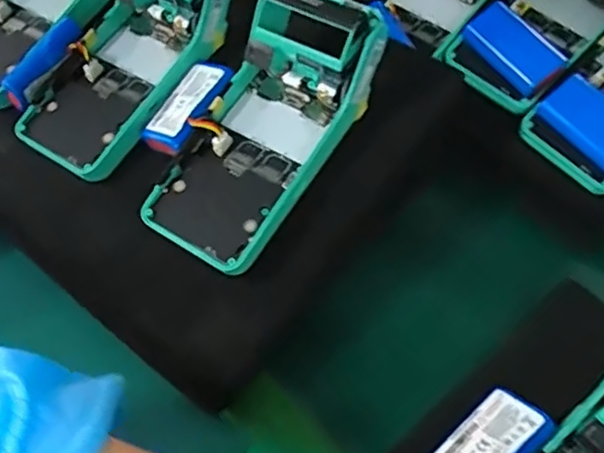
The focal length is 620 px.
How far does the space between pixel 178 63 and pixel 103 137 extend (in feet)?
0.225

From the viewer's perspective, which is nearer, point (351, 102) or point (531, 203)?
point (351, 102)

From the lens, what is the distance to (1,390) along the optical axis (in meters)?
0.208

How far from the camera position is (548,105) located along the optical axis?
1.421 feet

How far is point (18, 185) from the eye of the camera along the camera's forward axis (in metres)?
0.392

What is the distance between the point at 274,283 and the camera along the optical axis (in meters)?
0.361

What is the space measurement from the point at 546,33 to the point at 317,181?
0.220 meters

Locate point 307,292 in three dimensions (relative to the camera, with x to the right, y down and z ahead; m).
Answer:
(0.003, 0.040, 0.378)

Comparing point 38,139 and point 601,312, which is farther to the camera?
point 601,312

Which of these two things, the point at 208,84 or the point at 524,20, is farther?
the point at 524,20

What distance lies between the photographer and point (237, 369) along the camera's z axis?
0.357 m

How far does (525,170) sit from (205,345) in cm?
26.2

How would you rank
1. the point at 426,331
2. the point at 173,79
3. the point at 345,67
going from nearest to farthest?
the point at 345,67 < the point at 173,79 < the point at 426,331

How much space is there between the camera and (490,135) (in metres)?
0.447

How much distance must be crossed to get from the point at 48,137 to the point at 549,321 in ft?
1.102

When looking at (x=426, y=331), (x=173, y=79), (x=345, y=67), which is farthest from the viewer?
(x=426, y=331)

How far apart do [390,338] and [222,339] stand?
0.395 feet

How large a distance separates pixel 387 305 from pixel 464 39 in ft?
0.667

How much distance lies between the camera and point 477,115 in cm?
43.9

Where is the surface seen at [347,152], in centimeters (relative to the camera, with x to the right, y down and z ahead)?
(2.8, -4.6, 38.7)

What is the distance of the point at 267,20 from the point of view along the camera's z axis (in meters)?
0.363

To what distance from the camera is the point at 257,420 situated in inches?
14.25

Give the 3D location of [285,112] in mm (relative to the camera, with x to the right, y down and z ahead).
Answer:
(-11, -72, 389)
